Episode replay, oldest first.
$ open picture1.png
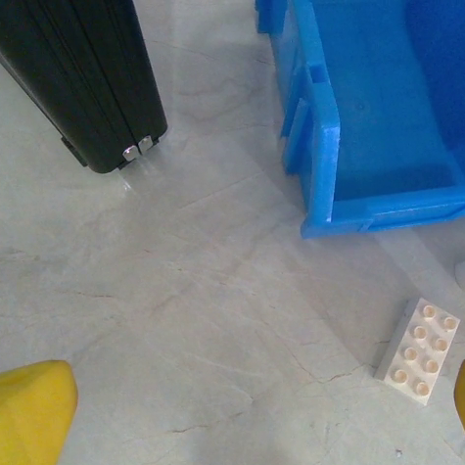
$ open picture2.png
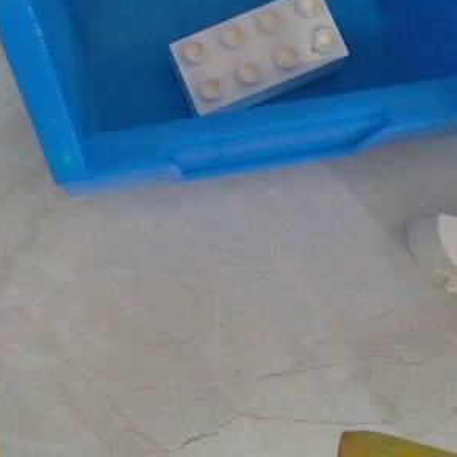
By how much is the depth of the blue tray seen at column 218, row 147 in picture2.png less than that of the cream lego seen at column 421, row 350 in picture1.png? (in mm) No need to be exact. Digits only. 51
